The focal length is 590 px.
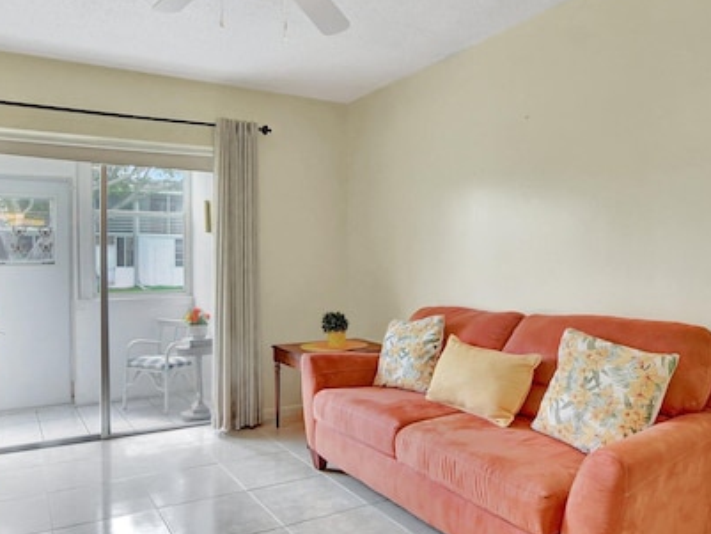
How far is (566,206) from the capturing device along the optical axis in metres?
3.10

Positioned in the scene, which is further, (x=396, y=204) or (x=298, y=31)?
(x=396, y=204)

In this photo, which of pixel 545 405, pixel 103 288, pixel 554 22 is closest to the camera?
pixel 545 405

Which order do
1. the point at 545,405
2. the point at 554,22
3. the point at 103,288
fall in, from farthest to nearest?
the point at 103,288, the point at 554,22, the point at 545,405

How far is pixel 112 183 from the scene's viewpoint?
4.22 metres

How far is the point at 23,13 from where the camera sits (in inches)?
121

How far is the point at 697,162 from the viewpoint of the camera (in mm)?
2508

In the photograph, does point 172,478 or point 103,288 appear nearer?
point 172,478

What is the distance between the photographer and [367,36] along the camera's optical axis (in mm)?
3474

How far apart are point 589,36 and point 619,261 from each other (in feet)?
3.75

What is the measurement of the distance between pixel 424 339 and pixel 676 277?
1.38 m

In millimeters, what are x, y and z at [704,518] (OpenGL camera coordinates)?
(1310, -942, -2262)

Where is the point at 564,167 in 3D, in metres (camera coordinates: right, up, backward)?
(1.10, 0.53, -3.10)

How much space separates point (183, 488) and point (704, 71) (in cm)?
327

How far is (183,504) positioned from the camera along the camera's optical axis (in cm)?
306

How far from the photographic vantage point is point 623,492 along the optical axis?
190cm

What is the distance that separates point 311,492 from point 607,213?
2.12m

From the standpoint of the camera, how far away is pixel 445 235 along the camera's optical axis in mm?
3923

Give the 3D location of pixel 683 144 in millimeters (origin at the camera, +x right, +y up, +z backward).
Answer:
(1428, 536, -2561)

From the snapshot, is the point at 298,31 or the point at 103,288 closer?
the point at 298,31

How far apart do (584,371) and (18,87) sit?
3.70 m

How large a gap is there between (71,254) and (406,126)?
2783mm

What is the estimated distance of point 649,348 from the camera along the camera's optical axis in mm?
2470
